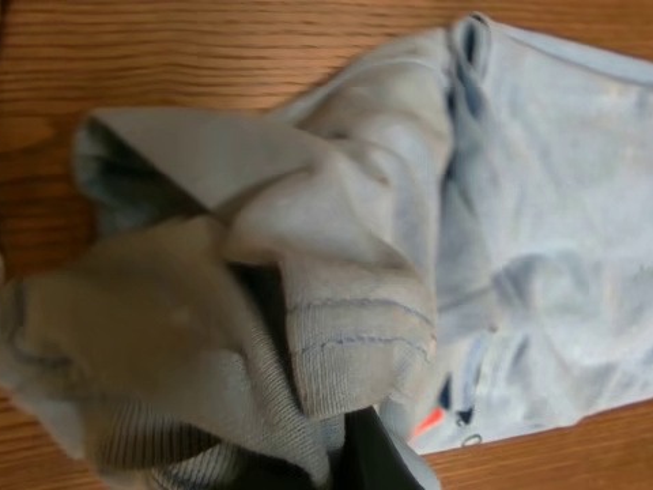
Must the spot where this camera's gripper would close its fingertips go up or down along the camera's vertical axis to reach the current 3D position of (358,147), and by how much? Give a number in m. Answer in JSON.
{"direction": "up", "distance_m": 0.074}

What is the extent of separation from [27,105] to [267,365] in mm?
179

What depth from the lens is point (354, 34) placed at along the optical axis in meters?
0.21

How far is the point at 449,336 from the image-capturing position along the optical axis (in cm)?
22.2

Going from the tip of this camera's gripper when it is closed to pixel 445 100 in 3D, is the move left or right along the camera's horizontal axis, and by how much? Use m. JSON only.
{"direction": "right", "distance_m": 0.056}

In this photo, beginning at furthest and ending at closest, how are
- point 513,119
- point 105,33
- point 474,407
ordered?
point 474,407, point 513,119, point 105,33

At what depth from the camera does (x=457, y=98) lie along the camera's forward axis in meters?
0.21

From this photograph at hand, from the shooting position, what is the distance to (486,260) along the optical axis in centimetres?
22.1

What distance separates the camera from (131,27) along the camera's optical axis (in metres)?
0.19

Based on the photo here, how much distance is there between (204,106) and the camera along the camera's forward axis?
0.660ft

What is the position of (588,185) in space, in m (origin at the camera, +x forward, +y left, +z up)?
(0.238, -0.143, 0.032)

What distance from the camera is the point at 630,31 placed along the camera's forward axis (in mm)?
243

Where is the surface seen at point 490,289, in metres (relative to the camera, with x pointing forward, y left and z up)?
(0.223, -0.083, -0.022)

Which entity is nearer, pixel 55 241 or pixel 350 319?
pixel 350 319

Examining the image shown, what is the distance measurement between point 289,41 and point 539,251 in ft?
0.55

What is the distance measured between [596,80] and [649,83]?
42 mm

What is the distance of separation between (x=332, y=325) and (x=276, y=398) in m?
0.02

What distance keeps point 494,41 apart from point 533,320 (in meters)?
0.14

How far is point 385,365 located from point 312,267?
0.03 metres

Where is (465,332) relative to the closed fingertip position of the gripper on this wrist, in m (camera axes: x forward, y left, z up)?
(0.128, -0.071, -0.011)

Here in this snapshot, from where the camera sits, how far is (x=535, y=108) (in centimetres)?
22.6

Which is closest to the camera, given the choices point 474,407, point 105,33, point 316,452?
point 316,452

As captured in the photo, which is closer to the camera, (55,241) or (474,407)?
(55,241)

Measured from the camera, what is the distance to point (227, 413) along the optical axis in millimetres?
76

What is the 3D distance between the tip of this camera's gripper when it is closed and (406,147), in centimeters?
12.4

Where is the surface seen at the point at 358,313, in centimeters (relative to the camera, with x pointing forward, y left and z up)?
(8.7, -0.6, -1.4)

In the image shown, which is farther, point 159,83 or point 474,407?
point 474,407
